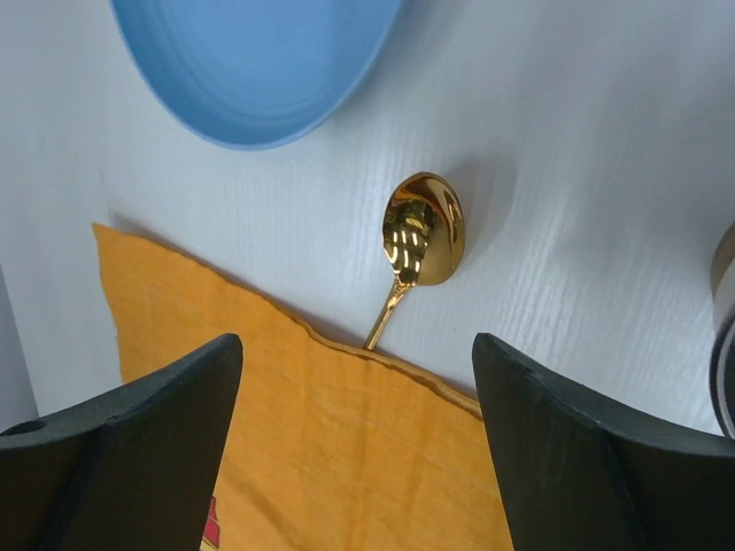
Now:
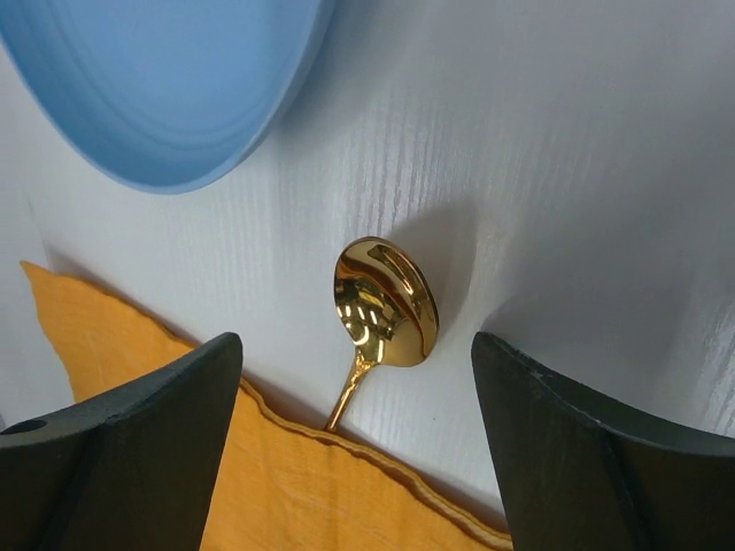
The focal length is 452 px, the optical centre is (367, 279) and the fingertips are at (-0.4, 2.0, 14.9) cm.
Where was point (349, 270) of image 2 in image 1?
[403, 197]
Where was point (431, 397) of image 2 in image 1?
[455, 309]
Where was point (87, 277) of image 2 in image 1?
[150, 234]
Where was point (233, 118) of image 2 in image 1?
[305, 98]
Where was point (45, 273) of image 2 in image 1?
[113, 234]
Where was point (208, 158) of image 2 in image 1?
[280, 127]
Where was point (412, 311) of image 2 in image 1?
[449, 228]
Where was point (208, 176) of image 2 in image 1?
[282, 139]
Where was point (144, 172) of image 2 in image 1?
[224, 133]
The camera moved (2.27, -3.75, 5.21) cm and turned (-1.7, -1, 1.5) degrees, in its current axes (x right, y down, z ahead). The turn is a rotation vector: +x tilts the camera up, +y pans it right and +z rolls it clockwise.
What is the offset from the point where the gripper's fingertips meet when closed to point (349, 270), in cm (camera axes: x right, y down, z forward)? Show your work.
Same point in image 1: (403, 197)
Lens distortion: small
Without the rotation = (403, 197) rotated by (1.7, 1, -1.5) degrees = (409, 182)
Shift in y = 182 - 270 = -88 px
Pixels from centre = 182 - 279 = -97 px
Depth = (focal length * move down - pixels from centre * move ahead) / shift = (452 * (-3.75) - (-97) * 5.21) / (-88) = (-1695 - (-505.37)) / (-88) = -1189.63 / (-88) = 13.5 cm
Right of the camera = (x - centre x) * depth / focal length = (349 - 367) * 13.5 / 452 = -0.5 cm
Down from the camera = (y - centre y) * depth / focal length = (270 - 279) * 13.5 / 452 = -0.3 cm
From the fingertips = (right, down, depth) - fingertips = (-0.5, -0.3, 13.5) - (-0.4, 2.0, 14.9) = (-0.1, -2.3, -1.4) cm
Would the fingertips close on that exact spot? no
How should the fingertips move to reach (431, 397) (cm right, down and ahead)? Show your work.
Same point in image 1: (455, 309)
Lens distortion: small
Without the rotation = (455, 309) rotated by (1.7, 1, -1.5) degrees = (464, 293)
Shift in y = 293 - 397 = -104 px
Pixels from centre = 293 - 279 = 14 px
Depth = (focal length * move down - pixels from centre * move ahead) / shift = (452 * (-3.75) - 14 * 5.21) / (-104) = (-1695 - 72.94) / (-104) = -1767.94 / (-104) = 17.0 cm
Right of the camera = (x - centre x) * depth / focal length = (431 - 367) * 17.0 / 452 = 2.4 cm
Down from the camera = (y - centre y) * depth / focal length = (397 - 279) * 17.0 / 452 = 4.4 cm
From the fingertips = (right, down, depth) - fingertips = (2.4, 4.4, 17.0) - (-0.4, 2.0, 14.9) = (2.8, 2.4, 2.1) cm
Would the fingertips close on that exact spot? no
